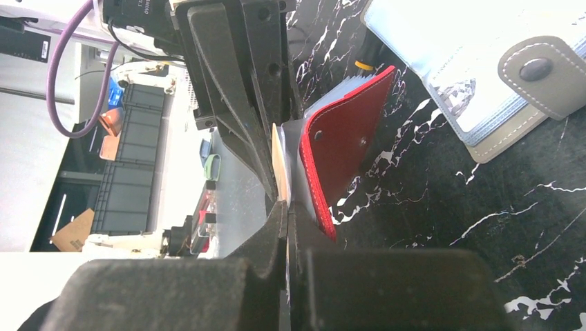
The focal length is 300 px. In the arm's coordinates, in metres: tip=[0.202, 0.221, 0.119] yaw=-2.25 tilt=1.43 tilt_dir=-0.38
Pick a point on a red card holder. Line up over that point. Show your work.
Red card holder: pixel (338, 132)
Where the gripper would land: (431, 221)
Gap right in the picture ≈ 0.002 m
Gap up in the picture ≈ 0.049 m
Picture right, in the arm's axes = (cos(yaw), sin(yaw)) = (cos(-2.25), sin(-2.25)) = (-0.628, -0.778)
Picture up, in the arm's axes = (-sin(yaw), cos(yaw)) = (0.778, -0.628)
Move = gap right × picture right + gap up × picture up = 0.002 × (-0.628, -0.778) + 0.049 × (0.778, -0.628) = (0.037, -0.032) m
New position = tip + move = (0.202, 0.221) + (0.037, -0.032) = (0.239, 0.189) m
Length of the move = √(0.037² + (-0.032)²) = 0.049 m
Lined up before moving (within 0.02 m)? 0.049 ≥ 0.02, so no
